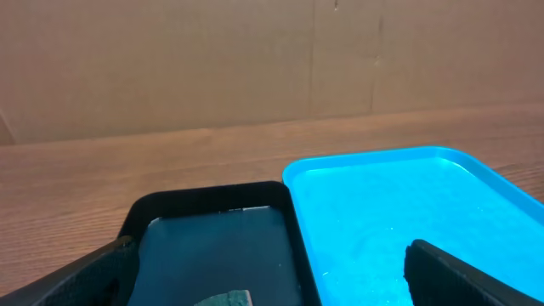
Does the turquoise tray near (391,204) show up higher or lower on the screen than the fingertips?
higher
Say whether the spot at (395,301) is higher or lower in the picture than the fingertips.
lower
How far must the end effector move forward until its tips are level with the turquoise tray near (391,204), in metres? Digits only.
0.227
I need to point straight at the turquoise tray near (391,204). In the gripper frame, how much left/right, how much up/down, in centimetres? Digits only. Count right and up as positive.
(15.7, -14.9)
